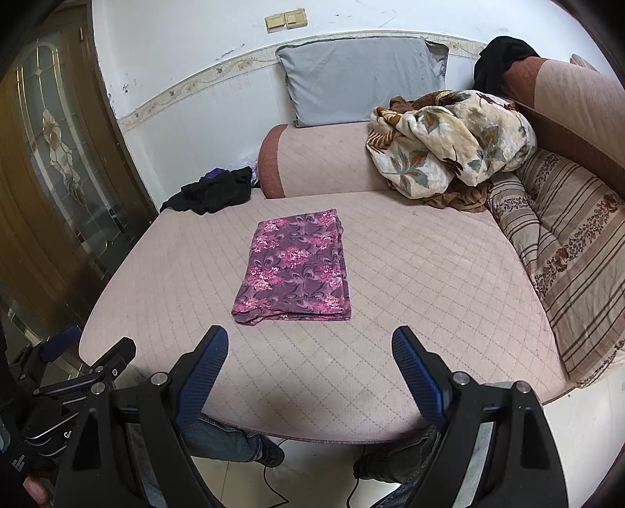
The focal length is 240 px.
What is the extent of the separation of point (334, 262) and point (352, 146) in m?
0.46

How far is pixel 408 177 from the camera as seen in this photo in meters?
0.60

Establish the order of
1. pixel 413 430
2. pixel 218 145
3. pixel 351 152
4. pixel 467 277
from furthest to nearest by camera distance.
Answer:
1. pixel 218 145
2. pixel 351 152
3. pixel 467 277
4. pixel 413 430

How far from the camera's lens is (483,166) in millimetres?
481

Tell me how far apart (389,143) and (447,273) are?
0.45 m

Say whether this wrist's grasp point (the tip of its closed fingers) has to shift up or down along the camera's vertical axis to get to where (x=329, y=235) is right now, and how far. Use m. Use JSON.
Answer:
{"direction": "up", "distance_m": 0.093}

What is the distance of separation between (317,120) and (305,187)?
0.900 feet

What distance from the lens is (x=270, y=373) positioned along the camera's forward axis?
361 mm

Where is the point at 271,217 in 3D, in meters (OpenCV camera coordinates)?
(-0.121, -0.135, 0.727)

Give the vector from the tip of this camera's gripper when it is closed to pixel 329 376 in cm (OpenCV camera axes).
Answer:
(2.8, 14.4, 21.4)

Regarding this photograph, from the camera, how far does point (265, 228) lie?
578mm

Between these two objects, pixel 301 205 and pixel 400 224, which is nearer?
pixel 400 224

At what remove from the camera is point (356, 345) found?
373 mm

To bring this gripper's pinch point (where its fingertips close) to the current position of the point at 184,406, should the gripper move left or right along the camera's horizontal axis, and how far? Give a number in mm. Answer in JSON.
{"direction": "left", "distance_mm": 46}

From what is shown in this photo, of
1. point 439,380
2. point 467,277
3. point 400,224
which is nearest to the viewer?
point 439,380

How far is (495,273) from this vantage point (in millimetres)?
405

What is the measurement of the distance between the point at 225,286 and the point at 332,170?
1.653 ft

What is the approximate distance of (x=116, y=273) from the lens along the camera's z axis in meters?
0.69

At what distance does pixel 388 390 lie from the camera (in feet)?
1.01

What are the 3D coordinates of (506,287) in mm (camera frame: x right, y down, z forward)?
(405, 56, 374)

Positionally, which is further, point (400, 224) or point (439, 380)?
point (400, 224)

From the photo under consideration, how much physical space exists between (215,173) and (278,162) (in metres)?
0.46

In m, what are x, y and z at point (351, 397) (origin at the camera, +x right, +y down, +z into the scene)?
(0.061, 0.203, 0.315)

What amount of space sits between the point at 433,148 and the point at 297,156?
1.475 ft

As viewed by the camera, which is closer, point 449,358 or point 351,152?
point 449,358

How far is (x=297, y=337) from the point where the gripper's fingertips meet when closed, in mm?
296

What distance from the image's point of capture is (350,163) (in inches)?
29.06
